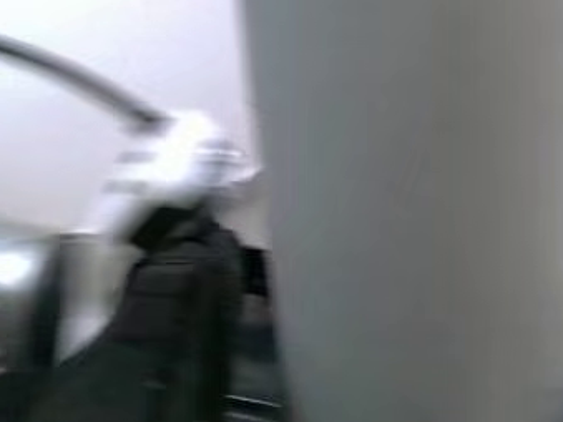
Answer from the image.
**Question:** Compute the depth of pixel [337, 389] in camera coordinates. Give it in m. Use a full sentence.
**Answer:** Pixel [337, 389] has a depth from the camera of 0.070 m.

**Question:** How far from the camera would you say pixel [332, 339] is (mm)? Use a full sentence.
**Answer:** The range from the camera to pixel [332, 339] is 67 mm.

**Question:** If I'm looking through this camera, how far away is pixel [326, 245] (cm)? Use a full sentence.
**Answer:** In camera coordinates, pixel [326, 245] has a depth of 6.1 cm.

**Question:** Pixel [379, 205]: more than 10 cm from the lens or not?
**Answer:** nope

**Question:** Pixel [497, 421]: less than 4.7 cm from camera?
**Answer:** nope

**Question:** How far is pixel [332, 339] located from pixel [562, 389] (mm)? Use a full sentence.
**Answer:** Pixel [332, 339] and pixel [562, 389] sit about 23 mm from each other.

